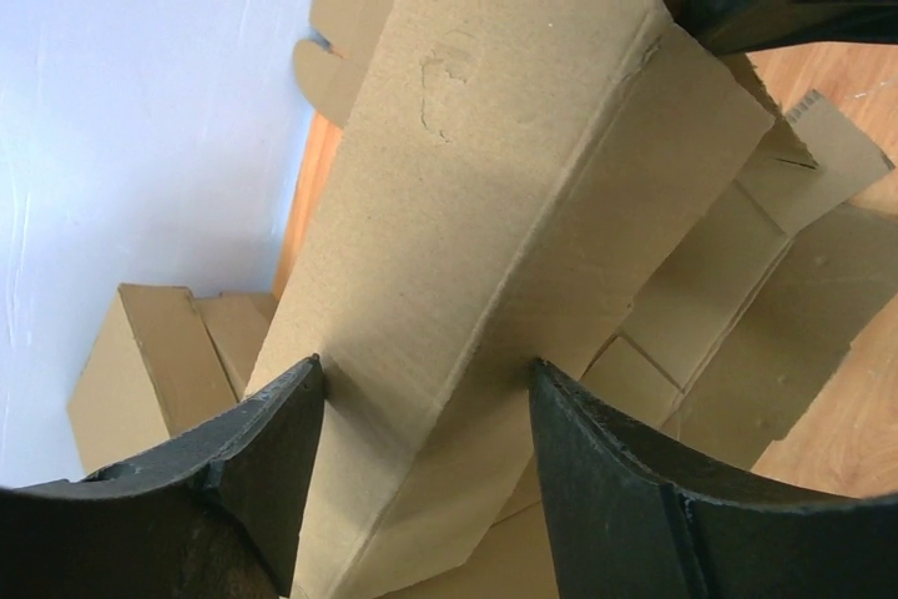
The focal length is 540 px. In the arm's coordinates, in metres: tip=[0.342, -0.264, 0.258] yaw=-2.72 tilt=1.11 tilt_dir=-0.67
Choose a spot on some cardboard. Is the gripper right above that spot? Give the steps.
Cardboard: at (530, 171)
Spot straight below the gripper: (427, 367)
Offset right in the image ~ 0.043 m
Offset up in the image ~ 0.044 m
Image right, in the arm's axes = (cos(yaw), sin(yaw)) = (cos(-2.72), sin(-2.72)) = (-0.912, -0.409)
Image up, in the arm's axes = (-sin(yaw), cos(yaw)) = (0.409, -0.912)
Move = offset right * image right + offset up * image up = 0.043 * (-0.912, -0.409) + 0.044 * (0.409, -0.912) = (-0.021, -0.058) m
Goal = tip + move = (0.342, -0.264) + (-0.021, -0.058) = (0.321, -0.322) m
Length of the move = sqrt((-0.021)**2 + (-0.058)**2) = 0.062 m
Lined up (within 0.02 m)? 0.062 >= 0.02, so no
